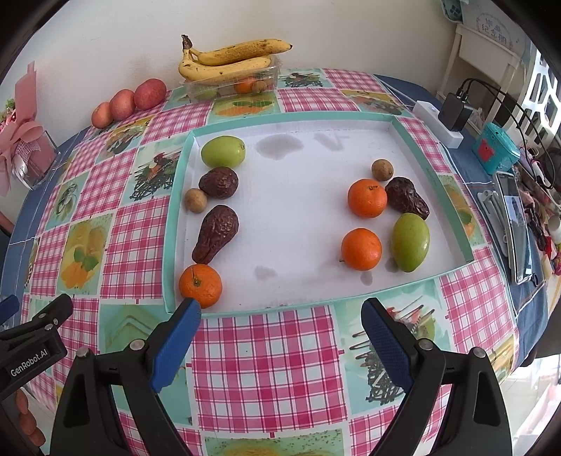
Prompt: Where along the depth axis is the small brown fruit at column 382, row 169, counting from the camera?
Response: It's about 20.7 centimeters away.

Prompt: Is the separation between the spot at pixel column 448, row 267 and the camera under 40 centimeters? Reply YES or NO.
Response: YES.

Prompt: The green fruit at column 410, row 242 and the dark wrinkled fruit at column 218, row 182: distance?
Response: I'd say 18.5 centimeters.

Prompt: Along the viewing direction, how far away is the orange at column 201, row 285?
Response: The depth is 15.4 centimeters.

Prompt: How far back from the lens is the dark pear-shaped fruit at column 216, row 233?
Response: I'd say 17.3 centimeters.

Prompt: How far back from the lens is the dark wrinkled fruit at column 218, row 182?
Response: That's 19.8 centimeters.

Prompt: Is it the case that the spot at pixel column 297, row 342 lies farther from the camera than the shallow teal-rimmed white tray at column 281, row 118? Reply YES or NO.
Response: NO.

